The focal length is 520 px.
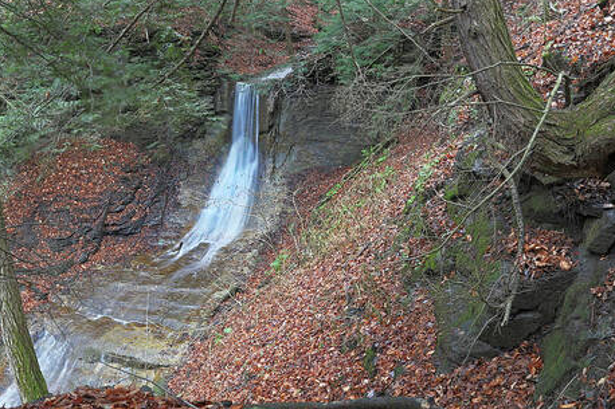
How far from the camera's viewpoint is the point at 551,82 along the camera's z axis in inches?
242

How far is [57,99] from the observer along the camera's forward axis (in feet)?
20.7

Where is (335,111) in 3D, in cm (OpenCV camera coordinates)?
(74, -255, 1438)

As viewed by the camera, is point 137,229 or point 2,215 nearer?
point 2,215

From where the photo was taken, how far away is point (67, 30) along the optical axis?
11.9 feet

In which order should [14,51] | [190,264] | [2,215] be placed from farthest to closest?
1. [190,264]
2. [2,215]
3. [14,51]

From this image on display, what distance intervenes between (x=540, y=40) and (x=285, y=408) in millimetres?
7590

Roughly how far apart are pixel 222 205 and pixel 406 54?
21.1 feet

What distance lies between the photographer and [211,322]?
1054 centimetres

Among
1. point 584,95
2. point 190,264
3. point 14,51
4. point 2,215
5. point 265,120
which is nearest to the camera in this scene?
point 14,51

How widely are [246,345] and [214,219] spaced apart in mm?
6496

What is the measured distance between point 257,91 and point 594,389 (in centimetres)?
1284

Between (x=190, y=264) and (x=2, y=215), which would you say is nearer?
(x=2, y=215)

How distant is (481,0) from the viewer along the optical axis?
440 centimetres

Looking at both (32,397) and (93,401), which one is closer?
(93,401)

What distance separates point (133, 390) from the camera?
14.1 feet

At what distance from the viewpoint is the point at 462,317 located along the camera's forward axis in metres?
5.56

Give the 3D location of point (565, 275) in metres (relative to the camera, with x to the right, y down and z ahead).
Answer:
(2.31, 0.64, 4.84)

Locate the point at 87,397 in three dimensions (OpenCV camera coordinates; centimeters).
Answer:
(-172, 152, 394)

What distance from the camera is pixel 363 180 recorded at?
12.0 metres

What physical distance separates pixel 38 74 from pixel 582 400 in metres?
4.82

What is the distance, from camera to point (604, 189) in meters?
4.71

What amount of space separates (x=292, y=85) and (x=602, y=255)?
37.1 ft
